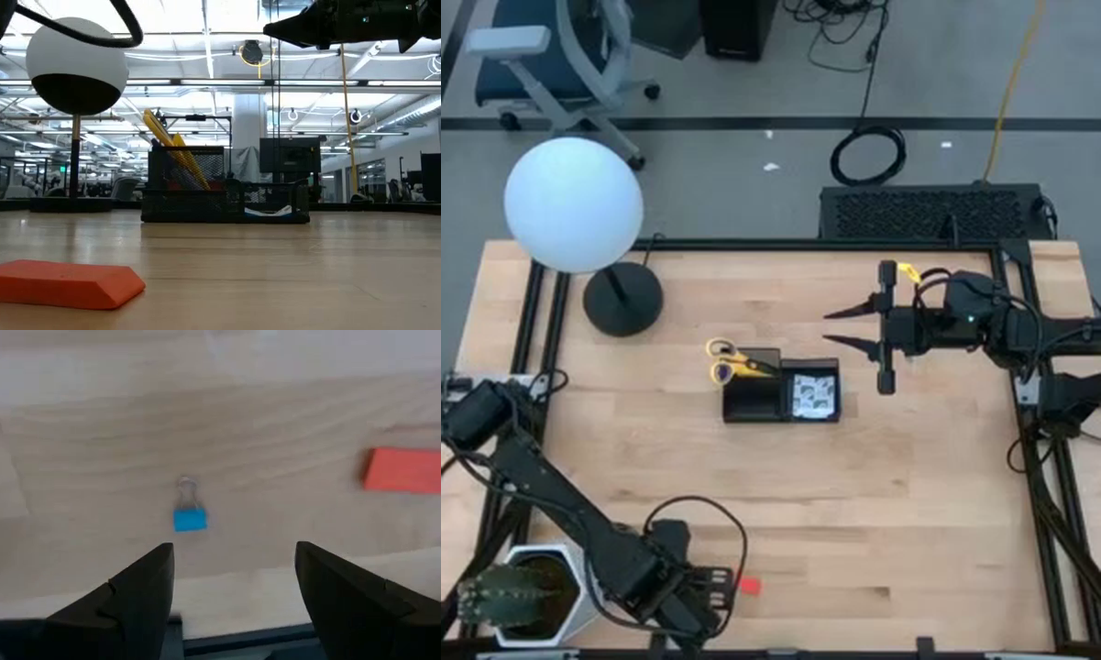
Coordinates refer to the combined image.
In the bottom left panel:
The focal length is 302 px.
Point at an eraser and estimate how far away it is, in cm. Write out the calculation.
Location: (411, 472)
Endpoints: (409, 492), (412, 449)
Span in the image = √((412 - 409)² + (492 - 449)²) = 43 px
Real span ≈ 2.1 cm
Depth = focal length · real span / span in the image = 302 · 2.1 / 43 = 14.7 cm
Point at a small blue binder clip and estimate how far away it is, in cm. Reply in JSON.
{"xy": [190, 518], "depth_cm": 13.8}
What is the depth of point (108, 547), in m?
0.15
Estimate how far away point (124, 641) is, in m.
0.06
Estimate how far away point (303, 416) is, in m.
0.13
